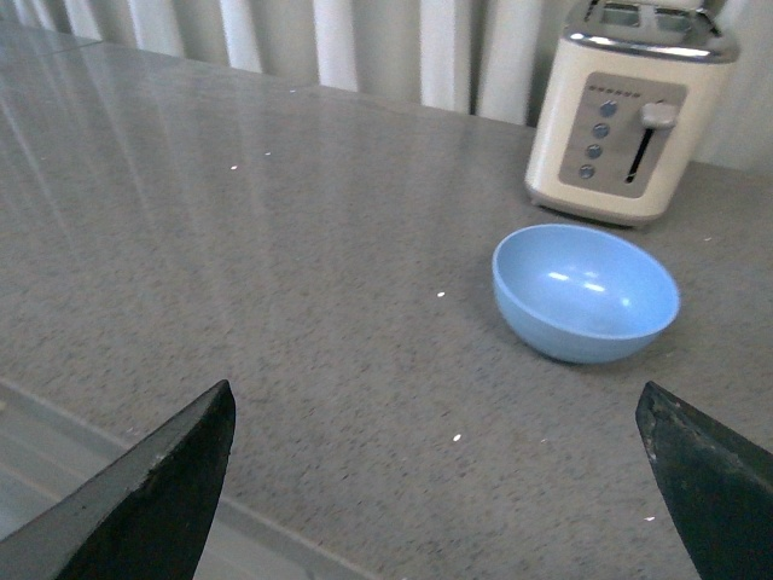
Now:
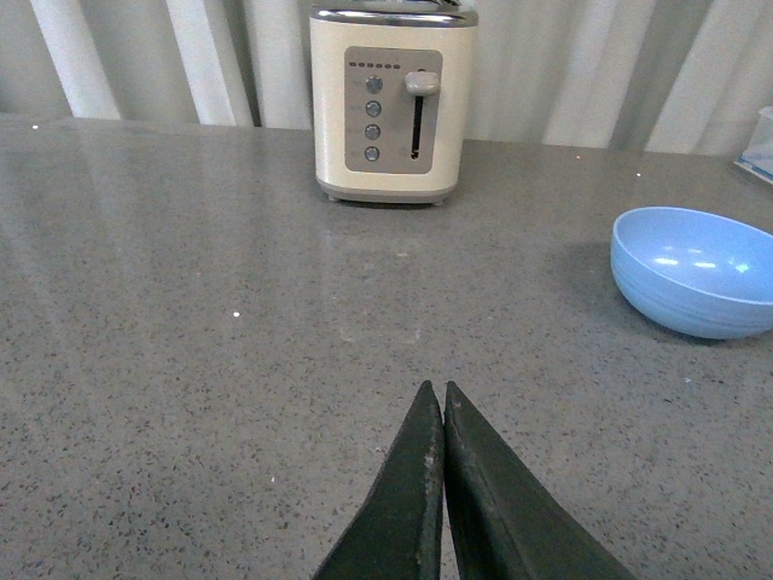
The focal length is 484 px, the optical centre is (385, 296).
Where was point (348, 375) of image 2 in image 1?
[528, 372]
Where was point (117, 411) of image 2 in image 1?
[348, 351]
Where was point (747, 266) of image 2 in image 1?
out of view
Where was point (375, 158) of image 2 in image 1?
[588, 176]
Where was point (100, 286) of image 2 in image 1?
[337, 246]
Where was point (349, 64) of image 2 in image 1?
[589, 88]
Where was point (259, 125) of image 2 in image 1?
[473, 112]
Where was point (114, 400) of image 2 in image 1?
[345, 342]
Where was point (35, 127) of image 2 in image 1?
[292, 91]
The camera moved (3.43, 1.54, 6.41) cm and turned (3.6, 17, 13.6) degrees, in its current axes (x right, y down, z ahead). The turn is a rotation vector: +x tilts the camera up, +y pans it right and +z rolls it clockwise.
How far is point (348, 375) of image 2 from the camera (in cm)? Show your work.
In image 1: (528, 372)
Lens distortion: small
Without the rotation = (528, 372) rotated by (-3.6, -17, -13.6) degrees = (399, 381)
Parallax in x = 399 − 348 = 51 px
Pixels from centre = 399 − 385 = 14 px
Depth = (focal length × move right − pixels from centre × move ahead) ÷ parallax = (484 × 3.43 − 14 × 6.41) ÷ 51 = (1660.12 − 89.74) ÷ 51 = 1570.38 ÷ 51 = 30.8 cm
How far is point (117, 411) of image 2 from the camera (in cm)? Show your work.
In image 1: (348, 351)
Lens distortion: small
Without the rotation = (348, 351) rotated by (-3.6, -17, -13.6) degrees = (215, 412)
Parallax in x = 215 − 117 = 98 px
Pixels from centre = 215 − 385 = -170 px
Depth = (focal length × move right − pixels from centre × move ahead) ÷ parallax = (484 × 3.43 − (-170) × 6.41) ÷ 98 = (1660.12 − (-1089.7)) ÷ 98 = 2749.82 ÷ 98 = 28.1 cm
